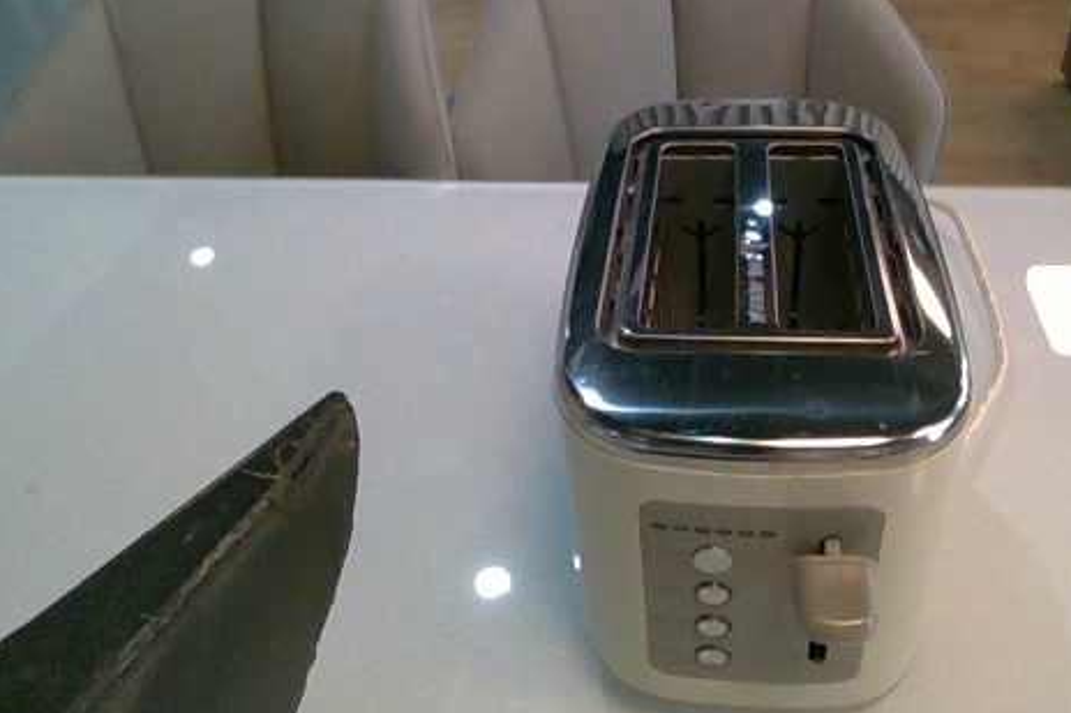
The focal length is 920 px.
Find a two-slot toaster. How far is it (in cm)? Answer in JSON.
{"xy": [762, 460], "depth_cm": 29.8}
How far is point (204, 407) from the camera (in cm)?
58.5
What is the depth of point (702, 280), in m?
0.458
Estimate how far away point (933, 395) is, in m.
0.310
